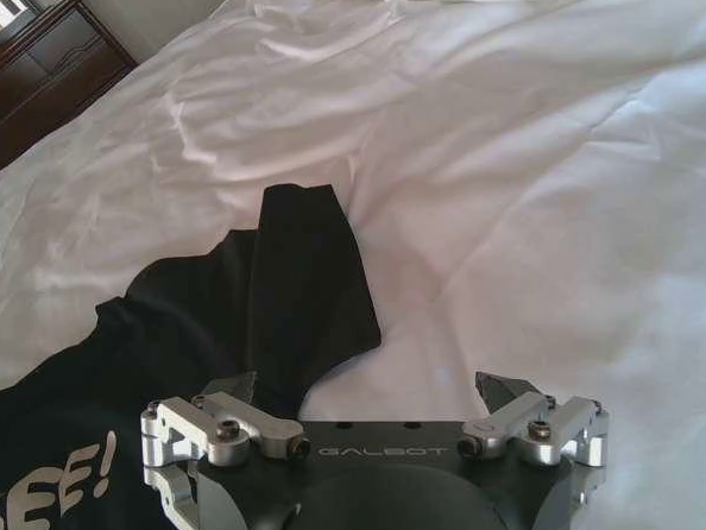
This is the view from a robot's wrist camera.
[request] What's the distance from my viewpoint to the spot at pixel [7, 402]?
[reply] 0.418 meters
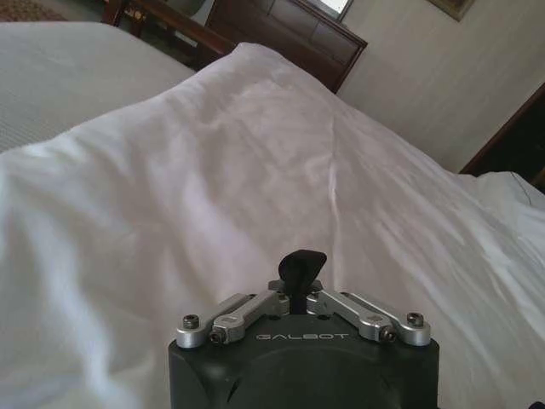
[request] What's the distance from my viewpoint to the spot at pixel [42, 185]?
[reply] 0.233 meters
